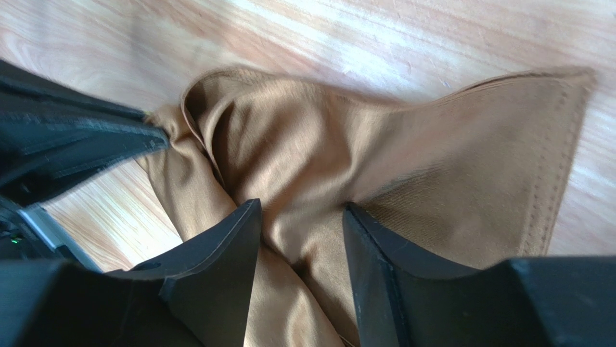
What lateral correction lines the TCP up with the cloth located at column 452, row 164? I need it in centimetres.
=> right 6.0
